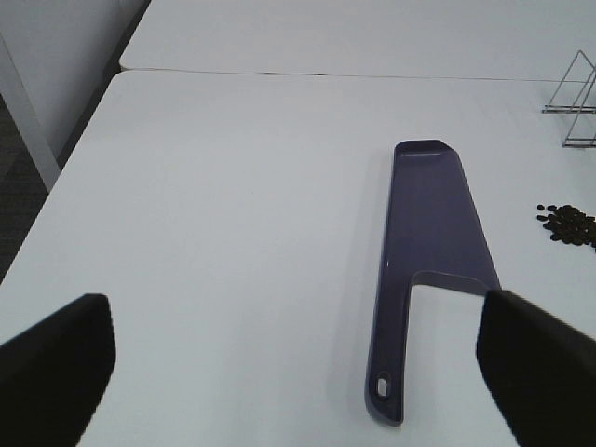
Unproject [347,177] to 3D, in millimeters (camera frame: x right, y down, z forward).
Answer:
(57, -29, 509)

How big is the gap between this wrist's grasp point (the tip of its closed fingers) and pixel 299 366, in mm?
264

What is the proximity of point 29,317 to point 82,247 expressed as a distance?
0.249 ft

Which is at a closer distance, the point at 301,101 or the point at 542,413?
the point at 542,413

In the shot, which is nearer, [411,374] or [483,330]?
[483,330]

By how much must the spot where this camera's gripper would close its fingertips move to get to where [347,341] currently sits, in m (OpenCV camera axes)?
(0.043, 0.082, 0.260)

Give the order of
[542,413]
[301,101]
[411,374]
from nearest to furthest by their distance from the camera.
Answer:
[542,413] → [411,374] → [301,101]

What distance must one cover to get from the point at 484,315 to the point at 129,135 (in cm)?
50.7

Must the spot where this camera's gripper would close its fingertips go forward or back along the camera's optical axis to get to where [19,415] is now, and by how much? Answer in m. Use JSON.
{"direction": "back", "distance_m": 0.039}

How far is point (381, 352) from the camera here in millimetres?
366

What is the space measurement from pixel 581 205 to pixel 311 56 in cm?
39.8

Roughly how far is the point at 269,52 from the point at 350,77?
13.0 cm

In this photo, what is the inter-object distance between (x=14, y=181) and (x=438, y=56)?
1.426 metres

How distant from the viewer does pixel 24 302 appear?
400 mm

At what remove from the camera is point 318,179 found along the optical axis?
1.658 ft

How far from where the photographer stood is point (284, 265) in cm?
42.9

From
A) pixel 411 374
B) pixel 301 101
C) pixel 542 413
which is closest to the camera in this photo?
pixel 542 413

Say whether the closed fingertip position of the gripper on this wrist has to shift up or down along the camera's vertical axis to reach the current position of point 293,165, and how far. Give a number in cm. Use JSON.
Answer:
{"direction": "up", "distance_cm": 7.5}

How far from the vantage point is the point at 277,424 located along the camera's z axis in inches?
13.28

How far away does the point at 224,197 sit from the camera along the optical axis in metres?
0.485

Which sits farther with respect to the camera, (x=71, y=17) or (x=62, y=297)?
(x=71, y=17)

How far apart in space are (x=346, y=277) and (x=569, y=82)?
1.503 feet

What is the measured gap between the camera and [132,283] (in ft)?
1.358

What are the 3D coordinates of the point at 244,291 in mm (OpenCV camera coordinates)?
(-46, 78, 410)

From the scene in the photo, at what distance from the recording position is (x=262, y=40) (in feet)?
2.299

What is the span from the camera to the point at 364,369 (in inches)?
14.38

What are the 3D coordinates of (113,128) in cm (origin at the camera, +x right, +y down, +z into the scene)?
(-22.0, -8.9, 55.6)
